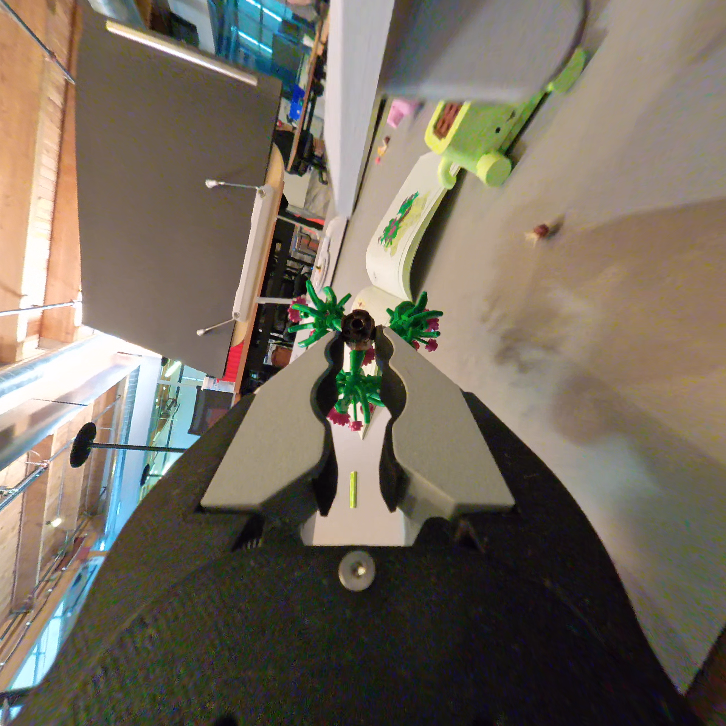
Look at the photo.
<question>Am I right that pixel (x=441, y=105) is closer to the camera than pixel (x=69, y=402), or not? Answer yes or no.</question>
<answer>Yes.</answer>
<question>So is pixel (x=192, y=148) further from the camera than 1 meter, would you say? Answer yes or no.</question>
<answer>No.</answer>
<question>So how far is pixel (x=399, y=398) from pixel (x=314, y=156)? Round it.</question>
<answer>Approx. 5.4 meters.</answer>
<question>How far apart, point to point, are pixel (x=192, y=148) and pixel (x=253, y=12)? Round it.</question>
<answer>Approx. 7.2 meters.</answer>
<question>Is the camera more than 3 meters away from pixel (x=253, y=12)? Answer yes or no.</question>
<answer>Yes.</answer>
